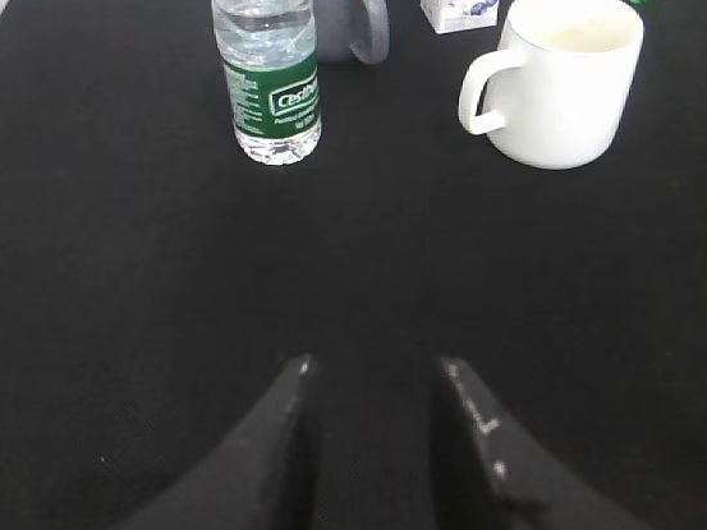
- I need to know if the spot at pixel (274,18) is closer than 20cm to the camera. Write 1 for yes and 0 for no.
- 0
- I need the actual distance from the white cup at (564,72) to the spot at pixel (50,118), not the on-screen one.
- about 35cm
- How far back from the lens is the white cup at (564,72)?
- about 36cm
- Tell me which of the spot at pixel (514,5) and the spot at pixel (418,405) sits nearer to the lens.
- the spot at pixel (418,405)
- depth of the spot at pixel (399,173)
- about 41cm
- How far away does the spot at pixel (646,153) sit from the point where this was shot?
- about 42cm
